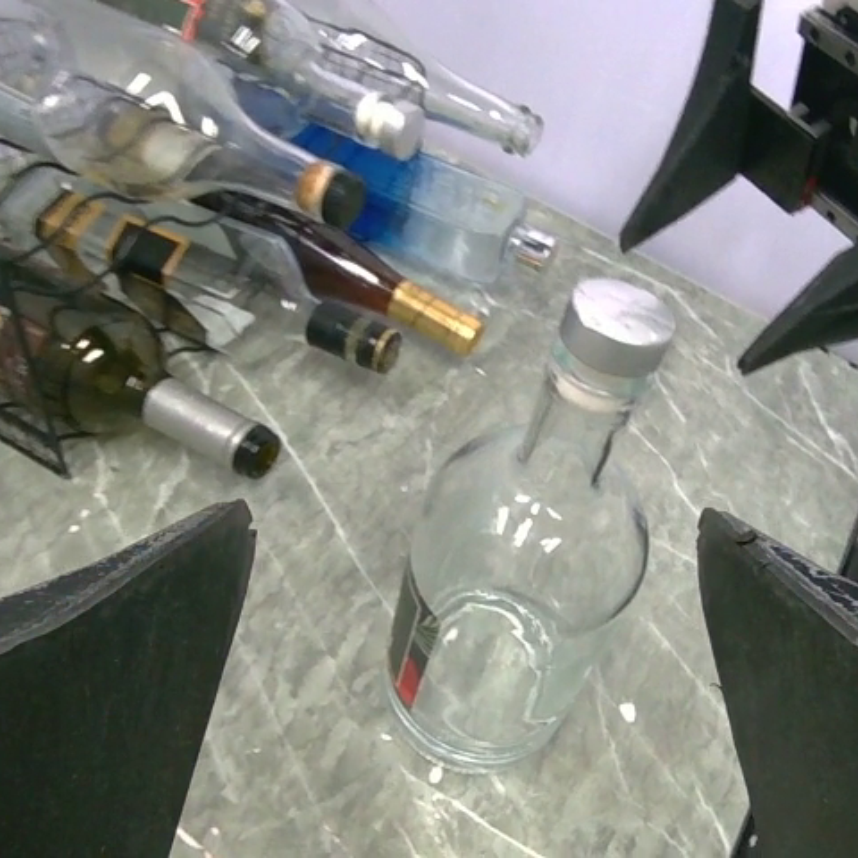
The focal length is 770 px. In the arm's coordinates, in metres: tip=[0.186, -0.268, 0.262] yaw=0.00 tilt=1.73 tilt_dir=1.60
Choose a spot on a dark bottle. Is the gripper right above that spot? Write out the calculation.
Dark bottle: pixel (351, 276)
Going straight down, the gripper lands: below the picture
Offset right in the picture ≈ -0.065 m
Offset up in the picture ≈ 0.371 m
Picture right, in the arm's axes = (cos(yaw), sin(yaw)) = (cos(0.00), sin(0.00)) = (1.000, 0.000)
Picture up, in the arm's axes = (-sin(yaw), cos(yaw)) = (0.000, 1.000)
Move = offset right * picture right + offset up * picture up = -0.065 * (1.000, 0.000) + 0.371 * (0.000, 1.000) = (-0.065, 0.371) m
Goal = tip + move = (0.186, -0.268) + (-0.065, 0.371) = (0.121, 0.103) m
Distance to move = sqrt((-0.065)^2 + 0.371^2) = 0.377 m
Lined up (within 0.02 m)? 0.377 >= 0.02, so no
